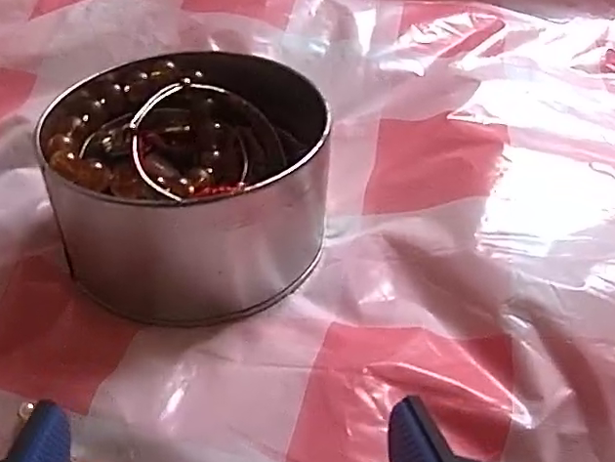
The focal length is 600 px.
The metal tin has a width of 3.4 inches.
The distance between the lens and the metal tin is 6.9 inches.
